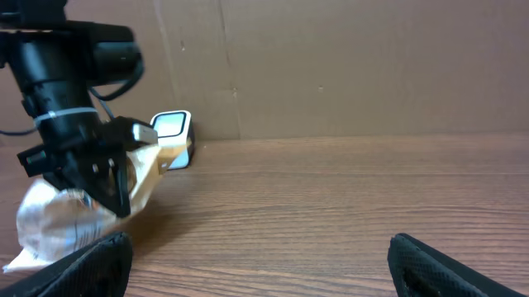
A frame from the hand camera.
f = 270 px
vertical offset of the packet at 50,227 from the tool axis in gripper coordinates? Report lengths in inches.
Down 4.2 in.
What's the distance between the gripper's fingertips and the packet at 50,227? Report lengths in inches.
~10.5 in.
